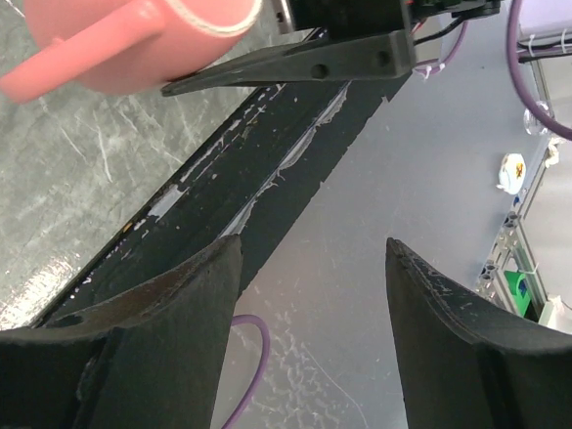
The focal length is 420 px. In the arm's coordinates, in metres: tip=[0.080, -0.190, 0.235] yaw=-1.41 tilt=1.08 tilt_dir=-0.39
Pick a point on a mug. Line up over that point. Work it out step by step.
Mug: pixel (133, 21)
Where the gripper would land: (108, 209)
Error right in the image ≈ -0.040 m, ignoring height (the point only appears right of the landing spot because of the viewpoint)
Error up in the image ≈ 0.084 m
Image right, in the arm's axes = (cos(yaw), sin(yaw)) = (cos(-1.41), sin(-1.41)) = (0.160, -0.987)
Image up, in the arm's axes = (-sin(yaw), cos(yaw)) = (0.987, 0.160)
Move = error right × image right + error up × image up = -0.040 × (0.160, -0.987) + 0.084 × (0.987, 0.160) = (0.077, 0.053) m
New position = tip + move = (0.080, -0.190) + (0.077, 0.053) = (0.157, -0.137) m
Distance to move = √(0.077² + 0.053²) = 0.093 m
Already lined up (within 0.02 m)? 0.093 ≥ 0.02, so no
